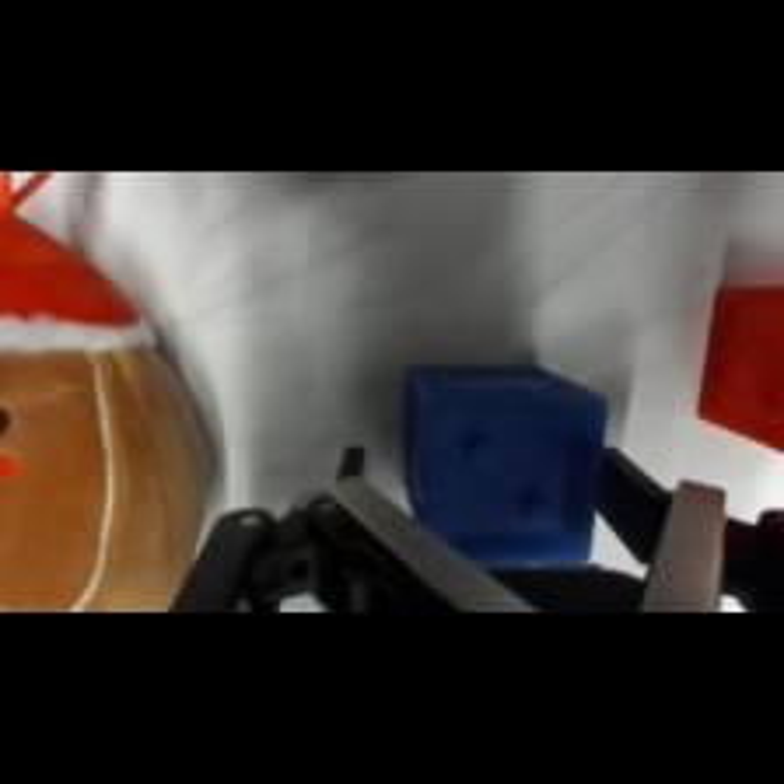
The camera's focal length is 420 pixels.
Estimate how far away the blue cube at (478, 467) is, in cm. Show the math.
Real size ≈ 6.0 cm
Edges: (407, 467), (600, 467)
Size in the image = 600 − 407 = 193 px
Depth = focal length × real size ÷ size in the image = 420 × 6.0 ÷ 193 = 13.1 cm
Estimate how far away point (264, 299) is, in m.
0.162
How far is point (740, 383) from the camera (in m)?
0.162
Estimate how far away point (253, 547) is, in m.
0.093
